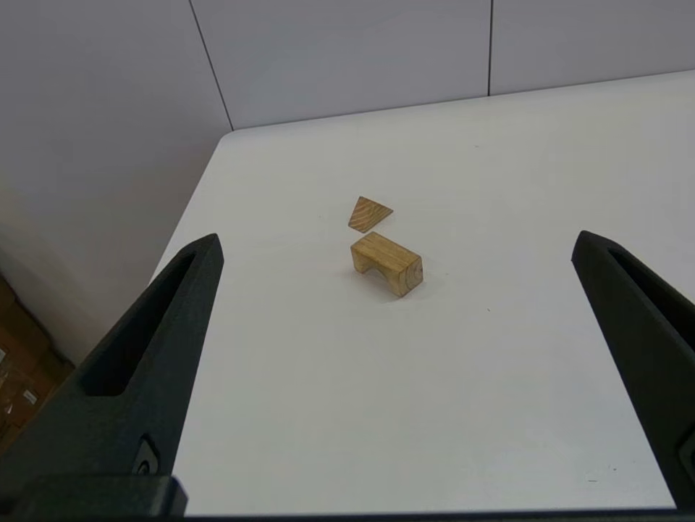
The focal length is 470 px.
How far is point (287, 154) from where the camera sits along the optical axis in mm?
642

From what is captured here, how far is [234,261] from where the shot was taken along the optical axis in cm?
48.0

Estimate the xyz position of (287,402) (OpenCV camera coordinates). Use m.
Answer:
(-0.043, 0.104, 0.342)

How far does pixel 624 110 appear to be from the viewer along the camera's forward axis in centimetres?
60.1

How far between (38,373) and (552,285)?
1.152 metres

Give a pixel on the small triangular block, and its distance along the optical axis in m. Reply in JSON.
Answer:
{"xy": [369, 215], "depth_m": 0.501}

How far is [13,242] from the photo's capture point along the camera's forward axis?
0.956 meters

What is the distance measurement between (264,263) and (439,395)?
8.89 inches

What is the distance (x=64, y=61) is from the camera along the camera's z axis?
0.674 m

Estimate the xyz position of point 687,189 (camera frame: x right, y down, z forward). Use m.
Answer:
(0.347, -0.073, 0.457)

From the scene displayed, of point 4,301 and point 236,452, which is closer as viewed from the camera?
point 236,452

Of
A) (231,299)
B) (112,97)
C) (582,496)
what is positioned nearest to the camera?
(582,496)

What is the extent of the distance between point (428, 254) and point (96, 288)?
78.4 cm

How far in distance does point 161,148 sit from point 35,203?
0.863 feet

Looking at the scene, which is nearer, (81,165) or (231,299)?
(231,299)

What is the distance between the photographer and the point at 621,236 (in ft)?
1.379

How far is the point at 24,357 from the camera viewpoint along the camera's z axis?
105.8 centimetres

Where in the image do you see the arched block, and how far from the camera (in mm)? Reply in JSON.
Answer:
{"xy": [387, 262], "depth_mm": 396}

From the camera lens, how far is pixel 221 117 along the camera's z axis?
0.724 meters
